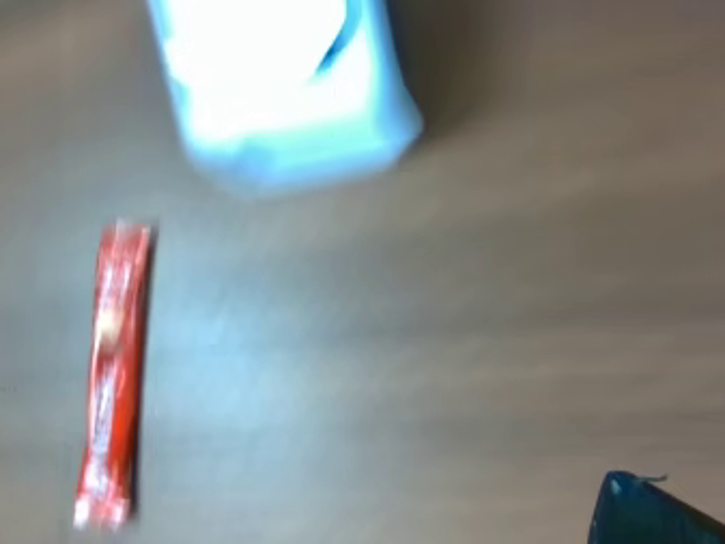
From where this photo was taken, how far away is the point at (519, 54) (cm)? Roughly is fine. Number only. 32
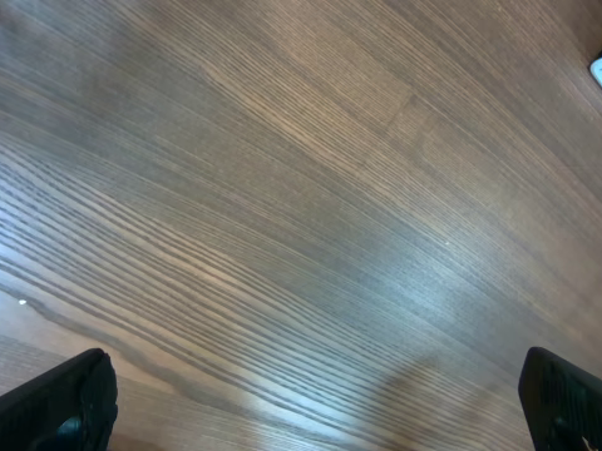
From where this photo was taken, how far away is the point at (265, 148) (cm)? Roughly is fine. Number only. 36
